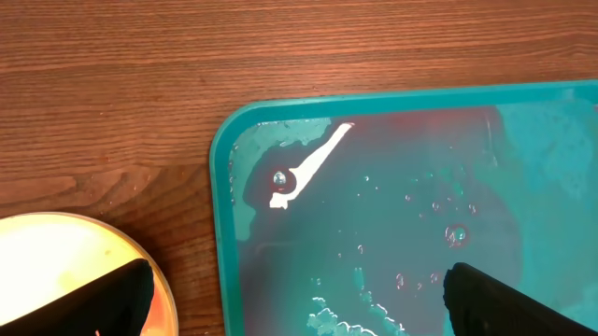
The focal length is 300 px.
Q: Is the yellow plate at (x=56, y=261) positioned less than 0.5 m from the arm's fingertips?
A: Yes
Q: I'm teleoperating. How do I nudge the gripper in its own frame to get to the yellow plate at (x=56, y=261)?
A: Left by 0.182 m; down by 0.089 m; forward by 0.100 m
